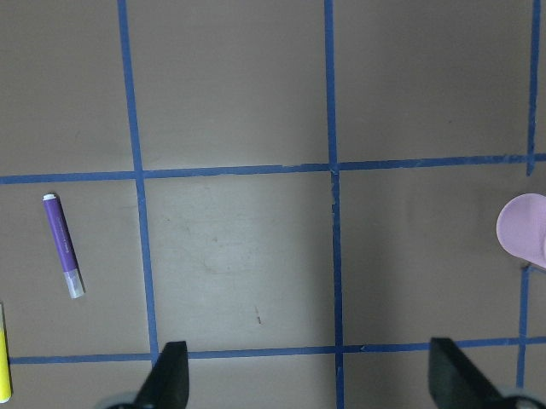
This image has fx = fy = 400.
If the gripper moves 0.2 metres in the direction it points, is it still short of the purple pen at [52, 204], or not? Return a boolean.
True
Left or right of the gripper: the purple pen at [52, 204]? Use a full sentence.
To grasp the purple pen at [52, 204], the jaws have to slide left.
